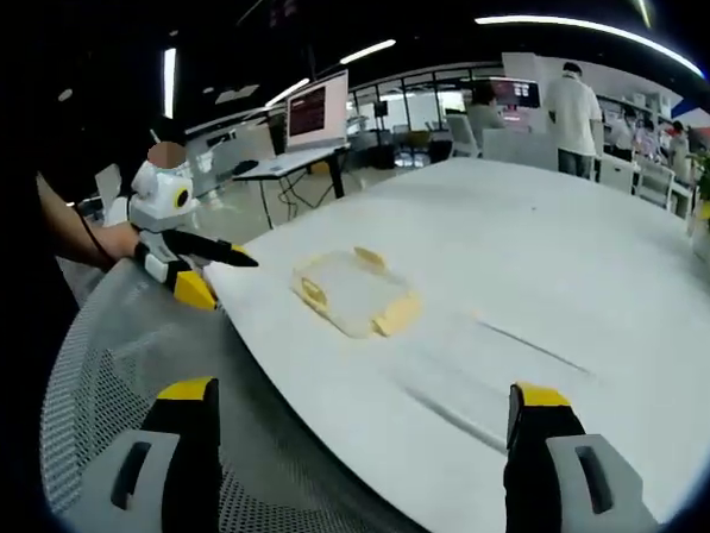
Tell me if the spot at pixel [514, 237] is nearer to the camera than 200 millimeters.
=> no
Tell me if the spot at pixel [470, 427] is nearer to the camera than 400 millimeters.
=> yes
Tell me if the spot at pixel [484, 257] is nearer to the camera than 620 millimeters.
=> yes
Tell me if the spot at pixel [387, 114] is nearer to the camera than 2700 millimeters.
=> no
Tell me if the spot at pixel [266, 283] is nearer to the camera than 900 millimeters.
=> yes
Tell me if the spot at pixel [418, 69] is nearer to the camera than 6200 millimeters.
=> yes
